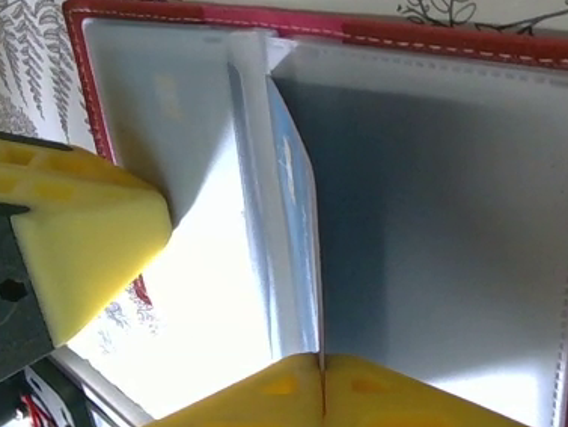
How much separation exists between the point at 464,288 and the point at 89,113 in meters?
0.13

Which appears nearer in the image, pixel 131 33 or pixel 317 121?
pixel 317 121

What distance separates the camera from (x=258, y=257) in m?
0.15

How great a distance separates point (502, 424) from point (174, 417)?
0.04 metres

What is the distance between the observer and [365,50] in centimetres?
10.2

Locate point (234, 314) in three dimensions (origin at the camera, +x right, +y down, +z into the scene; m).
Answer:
(-0.014, 0.029, 0.176)

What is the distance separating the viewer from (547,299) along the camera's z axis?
97 millimetres

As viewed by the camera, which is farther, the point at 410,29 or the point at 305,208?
the point at 305,208

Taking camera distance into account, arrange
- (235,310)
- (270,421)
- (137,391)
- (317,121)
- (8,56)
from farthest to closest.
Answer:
(137,391), (8,56), (235,310), (317,121), (270,421)

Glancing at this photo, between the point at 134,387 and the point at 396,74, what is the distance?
22.5 cm

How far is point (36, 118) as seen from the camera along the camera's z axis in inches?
9.03

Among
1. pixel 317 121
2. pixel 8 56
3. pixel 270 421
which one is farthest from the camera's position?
pixel 8 56

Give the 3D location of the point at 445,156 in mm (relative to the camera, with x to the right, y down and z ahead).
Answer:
(28, -10, 99)

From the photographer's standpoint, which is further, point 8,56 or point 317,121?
point 8,56

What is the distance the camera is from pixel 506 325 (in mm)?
105

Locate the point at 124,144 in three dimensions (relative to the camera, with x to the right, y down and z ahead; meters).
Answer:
(-0.046, -0.020, 0.172)

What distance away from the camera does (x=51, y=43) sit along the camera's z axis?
7.64 inches

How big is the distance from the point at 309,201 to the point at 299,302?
0.117 feet

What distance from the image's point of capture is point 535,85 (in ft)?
0.27

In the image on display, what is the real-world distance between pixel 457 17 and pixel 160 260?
0.13 meters

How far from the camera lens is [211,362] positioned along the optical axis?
0.671 ft

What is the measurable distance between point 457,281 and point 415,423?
0.04 m

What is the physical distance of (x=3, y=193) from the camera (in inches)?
5.62
